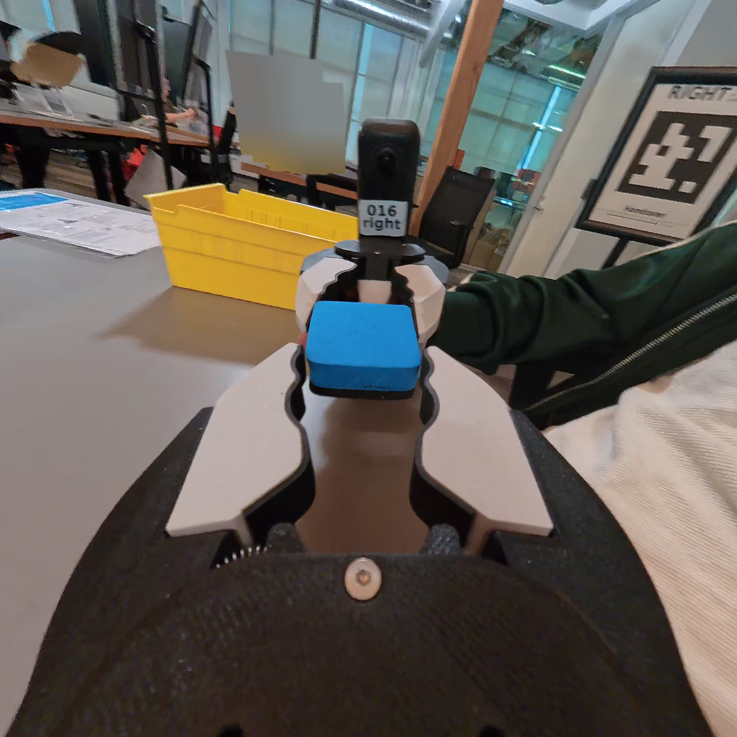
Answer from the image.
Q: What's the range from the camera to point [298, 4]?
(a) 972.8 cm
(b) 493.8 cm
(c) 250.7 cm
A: (b) 493.8 cm
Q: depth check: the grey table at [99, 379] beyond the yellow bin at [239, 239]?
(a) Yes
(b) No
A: (b) No
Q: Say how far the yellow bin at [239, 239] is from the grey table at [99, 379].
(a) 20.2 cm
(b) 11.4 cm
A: (a) 20.2 cm
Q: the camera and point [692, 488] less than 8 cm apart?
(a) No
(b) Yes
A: (a) No
